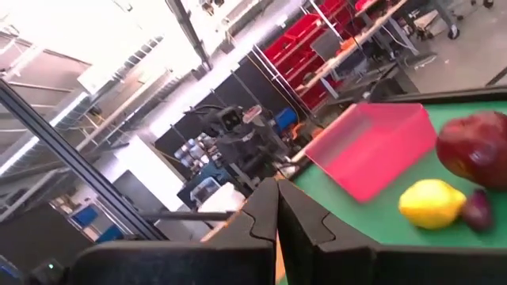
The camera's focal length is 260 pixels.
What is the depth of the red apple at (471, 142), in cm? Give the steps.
Actual size ≈ 7.0 cm
Endpoints: (471, 115), (471, 180)
Size in pixels = 180 - 115 = 65 px
Depth = focal length · actual size / size in pixels = 260 · 7.0 / 65 = 28.0 cm
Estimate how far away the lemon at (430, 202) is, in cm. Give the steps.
Actual size ≈ 5.9 cm
Endpoints: (418, 226), (442, 181)
Size in pixels = √((442 - 418)² + (226 - 181)²) = 51 px
Depth = focal length · actual size / size in pixels = 260 · 5.9 / 51 = 30.1 cm
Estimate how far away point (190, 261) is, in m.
0.035
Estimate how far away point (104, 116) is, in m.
4.123
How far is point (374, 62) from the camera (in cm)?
386.4
